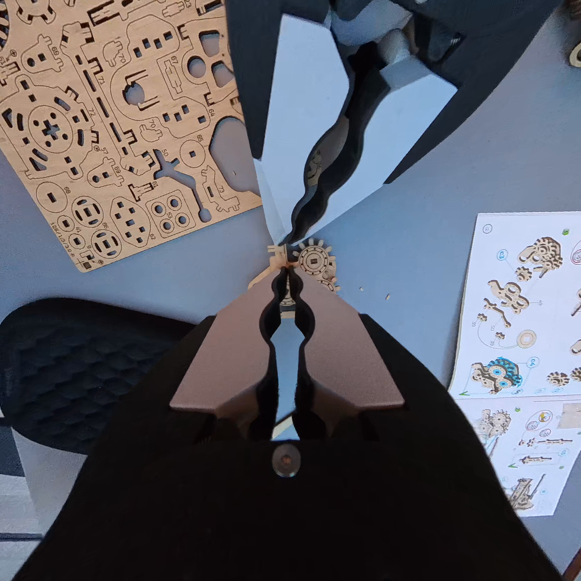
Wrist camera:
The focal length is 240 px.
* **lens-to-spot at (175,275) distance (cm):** 17
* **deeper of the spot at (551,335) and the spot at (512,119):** spot at (551,335)
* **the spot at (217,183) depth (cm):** 15
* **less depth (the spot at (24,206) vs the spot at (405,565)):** spot at (405,565)
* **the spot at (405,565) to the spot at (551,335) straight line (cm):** 24
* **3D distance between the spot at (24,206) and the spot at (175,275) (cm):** 10
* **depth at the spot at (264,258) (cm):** 17
